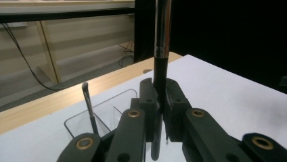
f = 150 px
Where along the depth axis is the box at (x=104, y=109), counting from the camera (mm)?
Roughly 248 mm
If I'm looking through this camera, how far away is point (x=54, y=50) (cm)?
Roughly 130 cm
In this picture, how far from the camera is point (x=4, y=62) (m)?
Roughly 1.07 m
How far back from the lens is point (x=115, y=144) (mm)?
Roughly 52 mm
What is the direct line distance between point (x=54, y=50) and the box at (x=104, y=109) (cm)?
Roughly 132 cm
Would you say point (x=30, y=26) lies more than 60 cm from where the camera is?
Yes
